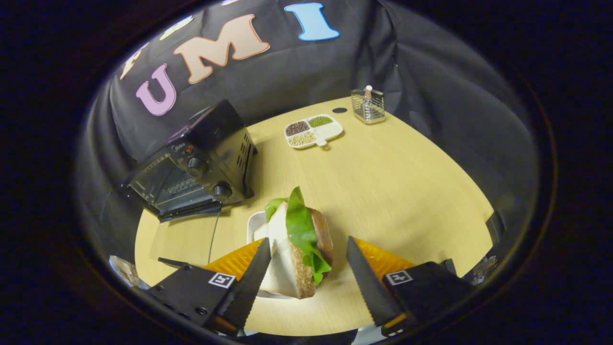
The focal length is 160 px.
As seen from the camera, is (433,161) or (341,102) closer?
(433,161)

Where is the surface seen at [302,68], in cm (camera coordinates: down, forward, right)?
(-49.5, 46.5, -2.8)

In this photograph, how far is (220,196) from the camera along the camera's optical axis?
9.77 inches

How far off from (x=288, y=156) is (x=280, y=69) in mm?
434

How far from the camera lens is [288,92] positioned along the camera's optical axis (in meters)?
0.544

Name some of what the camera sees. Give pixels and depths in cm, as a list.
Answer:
- round pale wooden table (393, 191): 25.3 cm
- sandwich (300, 249): 12.4 cm
- white plate (255, 224): 22.7 cm
- toaster oven (194, 166): 18.9 cm

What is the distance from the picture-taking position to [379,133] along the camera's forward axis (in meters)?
0.362

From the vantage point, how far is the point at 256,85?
494 mm

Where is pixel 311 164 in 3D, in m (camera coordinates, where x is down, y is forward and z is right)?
(-0.037, 0.339, 0.003)

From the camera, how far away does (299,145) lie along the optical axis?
0.380 metres

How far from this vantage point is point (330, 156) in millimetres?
342

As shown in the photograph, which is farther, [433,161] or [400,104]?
[400,104]

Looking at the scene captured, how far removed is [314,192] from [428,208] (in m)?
0.215

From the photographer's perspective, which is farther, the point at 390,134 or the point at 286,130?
the point at 286,130

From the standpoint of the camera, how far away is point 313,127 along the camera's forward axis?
42.5cm

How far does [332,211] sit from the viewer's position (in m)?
0.256

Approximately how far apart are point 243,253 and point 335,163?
0.871ft

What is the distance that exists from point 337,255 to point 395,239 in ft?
0.309
